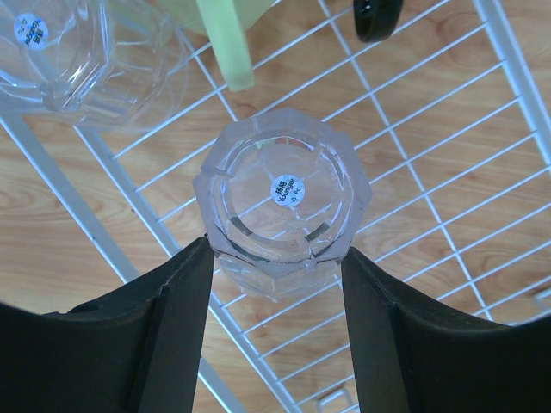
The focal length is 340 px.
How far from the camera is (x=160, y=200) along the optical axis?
279mm

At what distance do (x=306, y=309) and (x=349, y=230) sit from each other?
20.2 centimetres

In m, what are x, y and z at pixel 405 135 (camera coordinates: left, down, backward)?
(-0.100, -0.060, -0.269)

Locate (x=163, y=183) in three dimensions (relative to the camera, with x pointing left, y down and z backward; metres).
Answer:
(0.097, -0.021, -0.276)

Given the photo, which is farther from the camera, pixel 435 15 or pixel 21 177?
pixel 21 177

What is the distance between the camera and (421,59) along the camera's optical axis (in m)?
0.26

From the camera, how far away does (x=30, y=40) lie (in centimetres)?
12.8

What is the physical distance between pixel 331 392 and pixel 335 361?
34 mm

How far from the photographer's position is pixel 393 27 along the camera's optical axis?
0.17 m

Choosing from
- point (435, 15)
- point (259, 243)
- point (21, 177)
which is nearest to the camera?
point (259, 243)

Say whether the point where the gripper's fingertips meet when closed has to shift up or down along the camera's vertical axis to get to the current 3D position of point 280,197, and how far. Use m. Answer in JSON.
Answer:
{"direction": "up", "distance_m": 0.023}

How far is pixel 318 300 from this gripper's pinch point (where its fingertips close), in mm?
168

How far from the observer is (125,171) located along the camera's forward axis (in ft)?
0.90

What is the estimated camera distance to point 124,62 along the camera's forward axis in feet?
0.49

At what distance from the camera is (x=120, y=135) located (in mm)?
268

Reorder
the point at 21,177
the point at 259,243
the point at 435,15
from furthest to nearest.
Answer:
the point at 21,177
the point at 435,15
the point at 259,243

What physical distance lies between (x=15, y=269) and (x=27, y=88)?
0.23m

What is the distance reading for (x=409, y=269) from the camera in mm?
295

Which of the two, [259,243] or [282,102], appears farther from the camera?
[282,102]

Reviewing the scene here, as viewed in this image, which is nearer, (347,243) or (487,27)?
(347,243)

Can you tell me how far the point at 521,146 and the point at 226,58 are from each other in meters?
0.25

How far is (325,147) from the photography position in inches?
4.69

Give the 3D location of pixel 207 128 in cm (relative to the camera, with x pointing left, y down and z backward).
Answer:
(5.9, -6.4, -26.7)

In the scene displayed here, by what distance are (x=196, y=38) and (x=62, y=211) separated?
18.0 centimetres

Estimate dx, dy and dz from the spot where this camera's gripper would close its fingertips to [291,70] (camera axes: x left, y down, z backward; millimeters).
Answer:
(-9, -125, -108)

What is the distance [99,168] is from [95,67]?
6.08 inches

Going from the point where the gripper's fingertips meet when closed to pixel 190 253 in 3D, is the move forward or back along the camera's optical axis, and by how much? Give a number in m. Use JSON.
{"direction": "back", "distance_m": 0.024}
